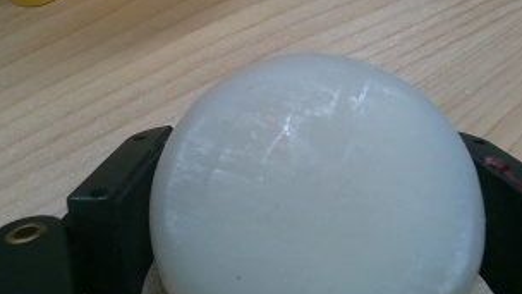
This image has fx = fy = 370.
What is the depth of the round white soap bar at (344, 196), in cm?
7.1
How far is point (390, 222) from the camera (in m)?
0.067
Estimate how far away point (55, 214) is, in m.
0.102
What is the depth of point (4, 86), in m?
0.119
